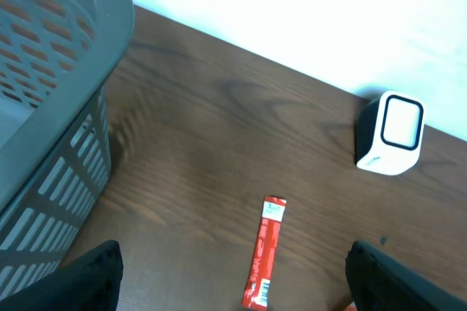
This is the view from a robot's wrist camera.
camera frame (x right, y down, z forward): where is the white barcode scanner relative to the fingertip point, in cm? 25.4, -8.5, 35.8
